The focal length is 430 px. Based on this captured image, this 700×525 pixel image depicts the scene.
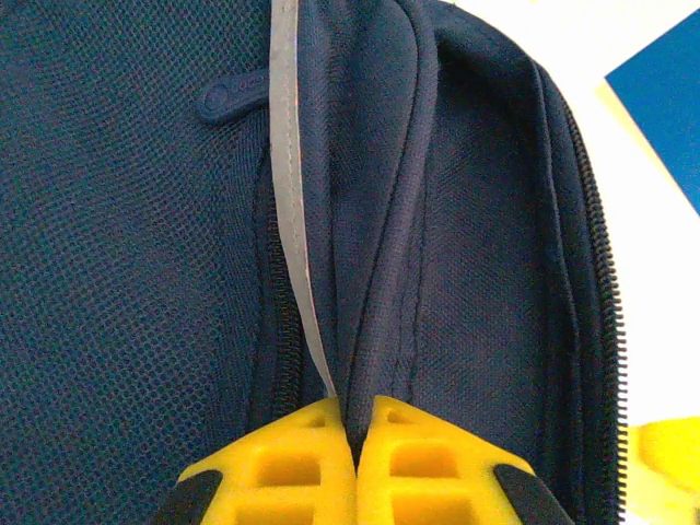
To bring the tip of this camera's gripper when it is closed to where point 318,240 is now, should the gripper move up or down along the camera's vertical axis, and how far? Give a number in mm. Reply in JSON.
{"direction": "up", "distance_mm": 40}

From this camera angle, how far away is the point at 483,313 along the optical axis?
128 millimetres

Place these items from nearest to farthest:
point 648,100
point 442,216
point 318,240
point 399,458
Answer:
point 399,458 → point 318,240 → point 442,216 → point 648,100

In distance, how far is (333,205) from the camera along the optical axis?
106mm

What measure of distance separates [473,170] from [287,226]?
0.064 m

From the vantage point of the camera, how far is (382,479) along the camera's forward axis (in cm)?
6.1

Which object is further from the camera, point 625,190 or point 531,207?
point 625,190

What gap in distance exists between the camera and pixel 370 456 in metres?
0.067

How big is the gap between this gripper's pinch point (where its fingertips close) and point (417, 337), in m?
0.039

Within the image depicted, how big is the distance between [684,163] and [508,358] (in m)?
0.476

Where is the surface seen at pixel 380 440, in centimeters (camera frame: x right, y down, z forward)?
(0.5, 3.0, 7.2)

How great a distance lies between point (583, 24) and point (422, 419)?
54.1 cm

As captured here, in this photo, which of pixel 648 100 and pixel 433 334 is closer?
pixel 433 334

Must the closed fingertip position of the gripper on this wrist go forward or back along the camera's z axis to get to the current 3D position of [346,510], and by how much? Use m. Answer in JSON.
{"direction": "back", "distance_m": 0.038}

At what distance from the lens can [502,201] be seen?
13.1 centimetres

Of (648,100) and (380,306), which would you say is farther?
(648,100)

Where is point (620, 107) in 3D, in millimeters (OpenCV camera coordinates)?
(301, -172, 474)

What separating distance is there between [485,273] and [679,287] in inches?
20.25

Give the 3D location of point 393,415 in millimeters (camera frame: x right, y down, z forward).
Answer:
(8, 29, 82)

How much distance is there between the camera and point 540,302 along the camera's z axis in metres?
0.125

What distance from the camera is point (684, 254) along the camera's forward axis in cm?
49.0

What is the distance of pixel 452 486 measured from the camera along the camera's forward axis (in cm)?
6.0

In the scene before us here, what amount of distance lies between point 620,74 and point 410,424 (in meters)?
0.531

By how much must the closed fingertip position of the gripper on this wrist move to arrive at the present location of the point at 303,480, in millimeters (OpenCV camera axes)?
(-9, 2, -22)

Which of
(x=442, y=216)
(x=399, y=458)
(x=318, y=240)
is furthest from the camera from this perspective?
(x=442, y=216)

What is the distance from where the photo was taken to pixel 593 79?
0.480 m
